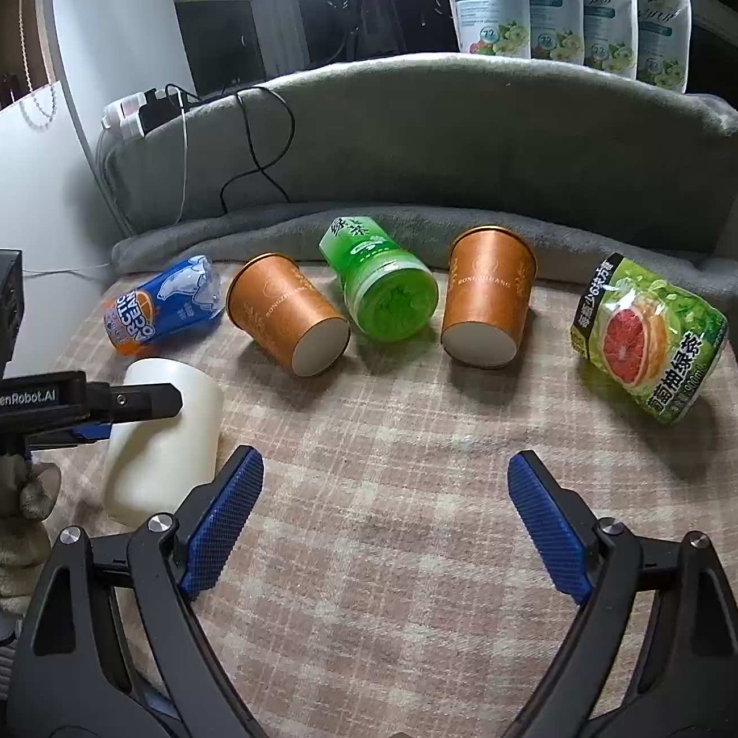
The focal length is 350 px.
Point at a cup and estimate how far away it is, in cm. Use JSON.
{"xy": [163, 443], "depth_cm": 15.7}
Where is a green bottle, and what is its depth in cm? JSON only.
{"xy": [380, 290], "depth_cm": 22.7}
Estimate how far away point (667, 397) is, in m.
0.150
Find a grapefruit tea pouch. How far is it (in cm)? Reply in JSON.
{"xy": [647, 341], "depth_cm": 15.7}
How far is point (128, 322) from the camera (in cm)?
26.8
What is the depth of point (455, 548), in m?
0.163
